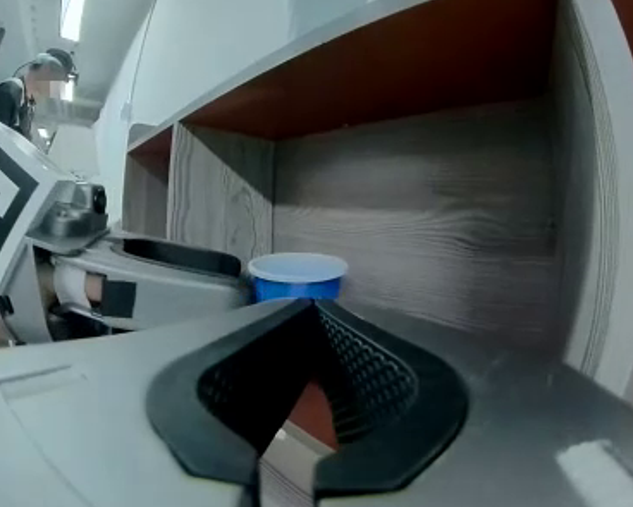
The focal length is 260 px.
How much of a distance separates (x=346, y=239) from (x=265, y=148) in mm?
158

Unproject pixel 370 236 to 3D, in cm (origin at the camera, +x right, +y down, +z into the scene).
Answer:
(5.1, -1.5, 24.6)

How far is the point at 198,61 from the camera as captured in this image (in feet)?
1.57

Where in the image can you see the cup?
(298, 279)

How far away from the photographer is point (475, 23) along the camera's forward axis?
0.230ft

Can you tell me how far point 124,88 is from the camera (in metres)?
1.29

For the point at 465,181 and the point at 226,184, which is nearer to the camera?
the point at 465,181

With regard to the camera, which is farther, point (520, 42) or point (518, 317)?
point (518, 317)

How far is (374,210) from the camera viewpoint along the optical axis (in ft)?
0.79

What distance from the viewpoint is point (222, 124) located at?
23.7cm

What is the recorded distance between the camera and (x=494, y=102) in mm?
150

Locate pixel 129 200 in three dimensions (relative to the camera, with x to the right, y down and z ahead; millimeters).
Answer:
(-366, -84, 441)

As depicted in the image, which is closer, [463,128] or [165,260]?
[463,128]

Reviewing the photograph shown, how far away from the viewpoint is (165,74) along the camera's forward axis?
651 mm

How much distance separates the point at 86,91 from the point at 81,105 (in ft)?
0.82

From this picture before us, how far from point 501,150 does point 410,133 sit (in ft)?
0.26

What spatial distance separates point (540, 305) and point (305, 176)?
255 mm

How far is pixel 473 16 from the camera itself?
66 millimetres
